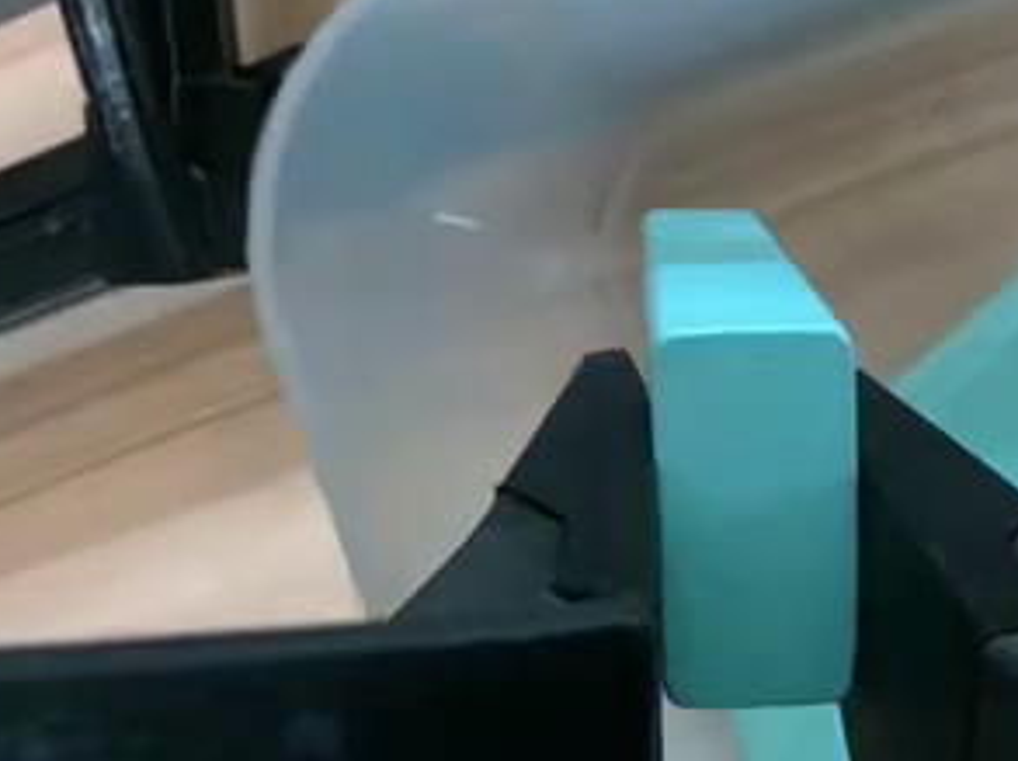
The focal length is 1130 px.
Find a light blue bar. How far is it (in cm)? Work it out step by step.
Position in the image: (748, 463)
Edge pixels: (654, 461), (855, 453)
Size in pixels = √((855 − 654)² + (461 − 453)²) = 201 px
Real size ≈ 1.5 cm
Depth = focal length × real size ÷ size in pixels = 1130 × 1.5 ÷ 201 = 8.4 cm
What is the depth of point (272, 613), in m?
0.176
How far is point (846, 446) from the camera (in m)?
0.080
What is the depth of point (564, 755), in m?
0.036
